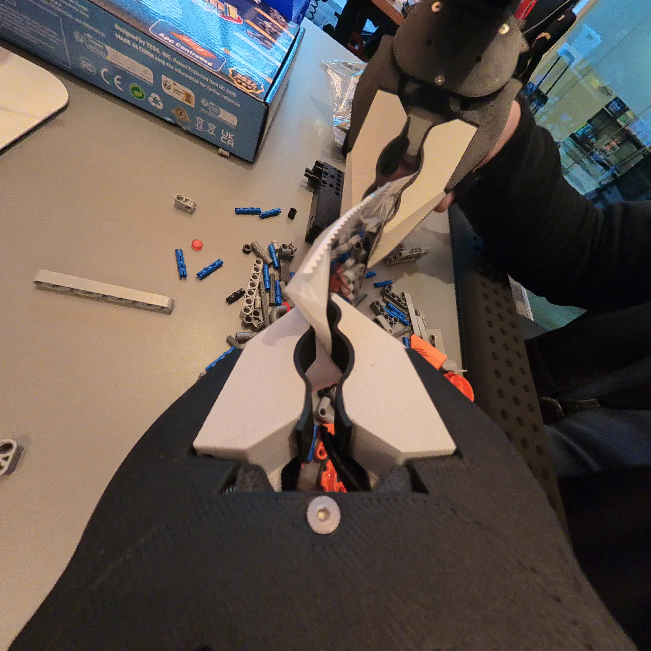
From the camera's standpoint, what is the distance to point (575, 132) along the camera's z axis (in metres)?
3.536

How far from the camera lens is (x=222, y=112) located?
248mm

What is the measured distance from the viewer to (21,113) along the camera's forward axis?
0.196 m

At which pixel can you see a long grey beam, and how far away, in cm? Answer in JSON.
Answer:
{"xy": [102, 291], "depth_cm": 16.9}

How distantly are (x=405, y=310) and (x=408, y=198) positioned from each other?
144 millimetres

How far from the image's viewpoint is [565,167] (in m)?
3.698

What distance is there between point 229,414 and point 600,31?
170.76 inches

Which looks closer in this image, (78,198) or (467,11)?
(467,11)

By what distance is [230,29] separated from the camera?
26.2cm

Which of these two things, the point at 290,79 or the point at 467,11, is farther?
the point at 290,79

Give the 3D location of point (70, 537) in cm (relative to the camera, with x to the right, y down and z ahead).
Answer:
(-11.9, 9.8, 12.7)

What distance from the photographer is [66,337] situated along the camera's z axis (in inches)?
6.20

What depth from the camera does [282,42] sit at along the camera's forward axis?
1.003 feet

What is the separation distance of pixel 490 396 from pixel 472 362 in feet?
0.126

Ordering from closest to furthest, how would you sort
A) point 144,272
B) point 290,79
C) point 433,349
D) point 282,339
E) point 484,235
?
point 282,339 → point 144,272 → point 433,349 → point 484,235 → point 290,79

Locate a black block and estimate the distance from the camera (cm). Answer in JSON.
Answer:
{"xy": [326, 197], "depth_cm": 28.0}

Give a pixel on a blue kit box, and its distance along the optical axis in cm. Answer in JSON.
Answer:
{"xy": [158, 53], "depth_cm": 21.7}

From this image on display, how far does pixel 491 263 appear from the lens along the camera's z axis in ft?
1.245

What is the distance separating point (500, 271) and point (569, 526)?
0.295 m

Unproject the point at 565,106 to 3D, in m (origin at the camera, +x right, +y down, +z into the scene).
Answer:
(2.794, -2.546, 3.177)

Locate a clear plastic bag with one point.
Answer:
(338, 253)
